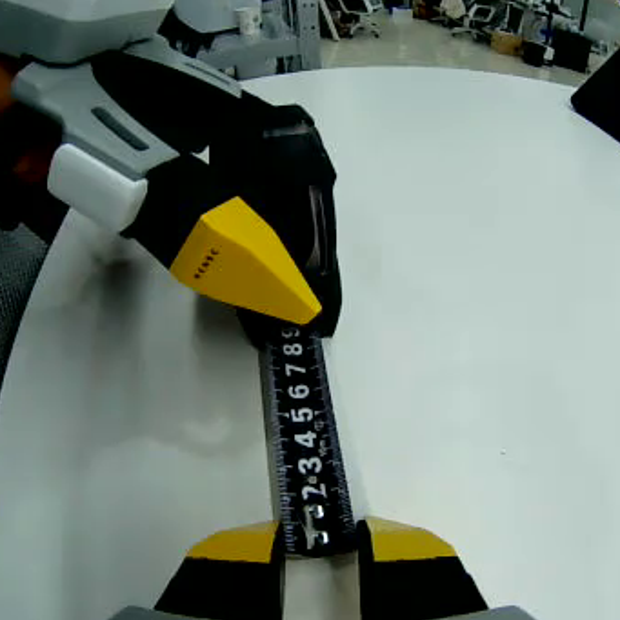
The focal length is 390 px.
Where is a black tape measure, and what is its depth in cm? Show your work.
Pixel: (308, 471)
Edge pixels: (270, 447), (336, 435)
Apparent size = √((336 - 270)² + (447 - 435)²) = 67 px
True size ≈ 2.3 cm
Distance = focal length × true size / apparent size = 390 × 2.3 / 67 = 13.4 cm
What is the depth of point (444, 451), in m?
0.137
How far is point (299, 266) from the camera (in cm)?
13.6
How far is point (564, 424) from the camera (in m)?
0.137
